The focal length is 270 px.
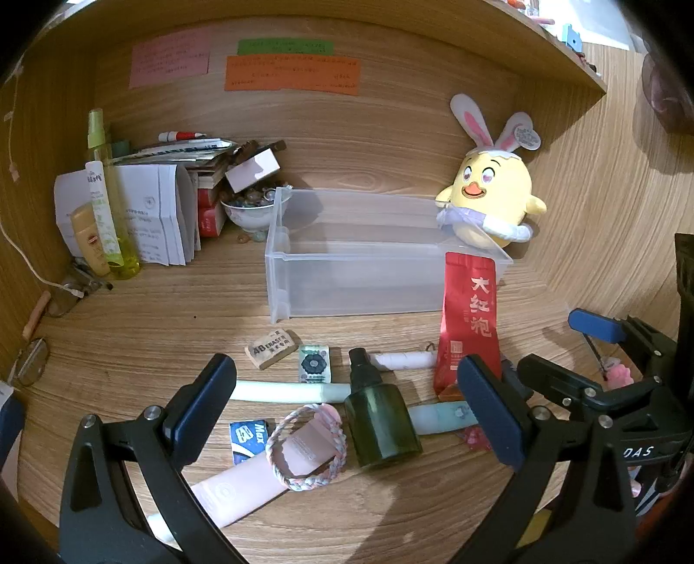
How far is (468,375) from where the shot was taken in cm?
9.5

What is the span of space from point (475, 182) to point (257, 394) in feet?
1.365

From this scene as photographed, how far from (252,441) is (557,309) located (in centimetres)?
43.3

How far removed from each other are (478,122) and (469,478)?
50.2 cm

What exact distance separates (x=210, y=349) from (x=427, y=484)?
8.25 inches

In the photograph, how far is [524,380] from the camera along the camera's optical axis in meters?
0.119

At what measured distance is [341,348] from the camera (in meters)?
0.238

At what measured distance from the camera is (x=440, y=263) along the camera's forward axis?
24.0cm

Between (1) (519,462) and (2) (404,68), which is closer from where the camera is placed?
(1) (519,462)

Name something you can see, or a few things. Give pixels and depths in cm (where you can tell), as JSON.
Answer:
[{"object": "red tea pack", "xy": [469, 321], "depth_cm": 21.5}, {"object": "yellow-green spray bottle", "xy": [109, 195]}, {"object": "yellow chick plush", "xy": [490, 195], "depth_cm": 35.5}, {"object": "empty clear plastic bin", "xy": [356, 286]}, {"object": "eraser", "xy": [271, 347], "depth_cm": 21.5}, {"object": "pink tube", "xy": [243, 482], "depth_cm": 11.7}]

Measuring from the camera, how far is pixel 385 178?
45.2 cm

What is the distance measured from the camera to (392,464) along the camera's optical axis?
0.154m

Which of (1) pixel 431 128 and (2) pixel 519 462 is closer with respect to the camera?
(2) pixel 519 462

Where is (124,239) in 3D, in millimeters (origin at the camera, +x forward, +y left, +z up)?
(246, 280, 52)

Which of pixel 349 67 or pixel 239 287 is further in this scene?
pixel 349 67

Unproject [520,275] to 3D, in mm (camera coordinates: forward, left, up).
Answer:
(384, -295, 9)

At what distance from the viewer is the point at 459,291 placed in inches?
8.88

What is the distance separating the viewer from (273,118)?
0.351 meters
